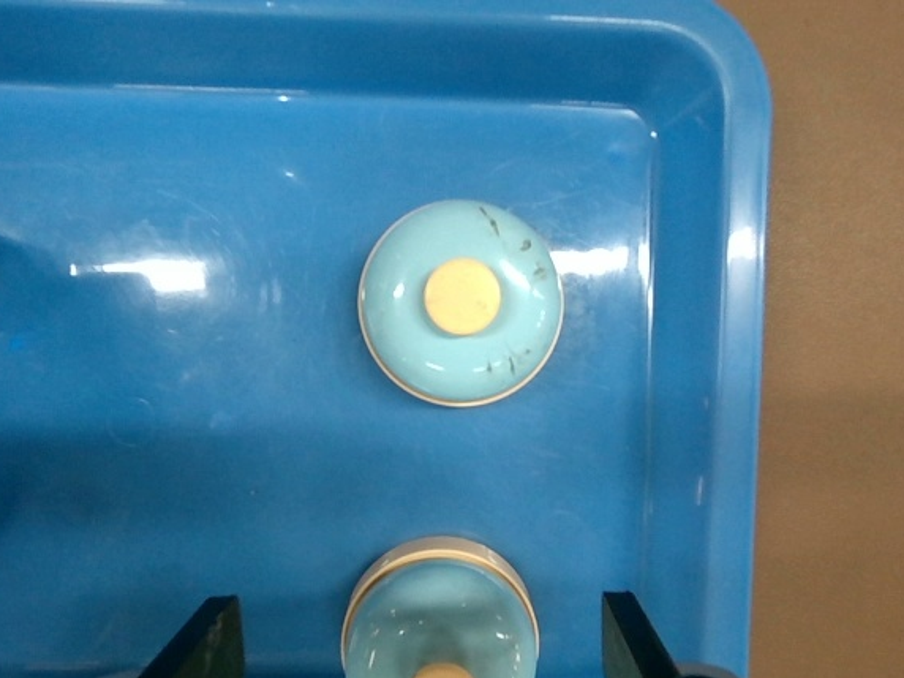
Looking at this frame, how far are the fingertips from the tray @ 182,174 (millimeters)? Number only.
154
